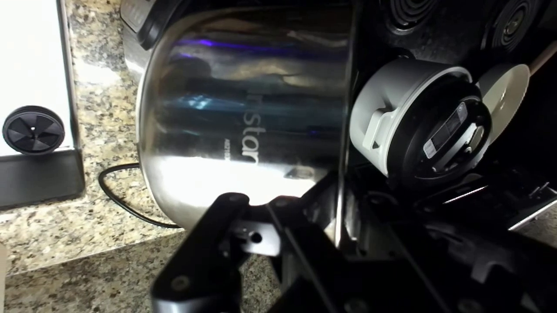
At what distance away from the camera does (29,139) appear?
0.53 m

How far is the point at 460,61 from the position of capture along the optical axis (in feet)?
2.61

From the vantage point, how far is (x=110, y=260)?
551mm

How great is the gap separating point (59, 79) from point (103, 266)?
320 mm

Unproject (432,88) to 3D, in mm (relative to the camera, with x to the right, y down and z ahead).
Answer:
(259, -117, 544)

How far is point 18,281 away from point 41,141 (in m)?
0.23

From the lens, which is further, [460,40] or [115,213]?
[460,40]

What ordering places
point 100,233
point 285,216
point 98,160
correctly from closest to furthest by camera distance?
1. point 285,216
2. point 98,160
3. point 100,233

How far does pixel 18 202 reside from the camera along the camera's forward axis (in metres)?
0.46

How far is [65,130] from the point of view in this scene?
1.856 ft

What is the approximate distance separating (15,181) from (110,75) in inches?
9.75

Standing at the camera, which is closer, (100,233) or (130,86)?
(130,86)

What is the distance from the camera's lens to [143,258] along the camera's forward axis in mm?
568

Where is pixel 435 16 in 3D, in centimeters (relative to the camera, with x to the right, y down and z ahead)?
(31.8, -29.0, 65.7)

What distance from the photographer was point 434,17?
0.66 metres

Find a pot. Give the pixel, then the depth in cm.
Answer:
(420, 122), 52.7 cm

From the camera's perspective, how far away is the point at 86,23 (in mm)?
386
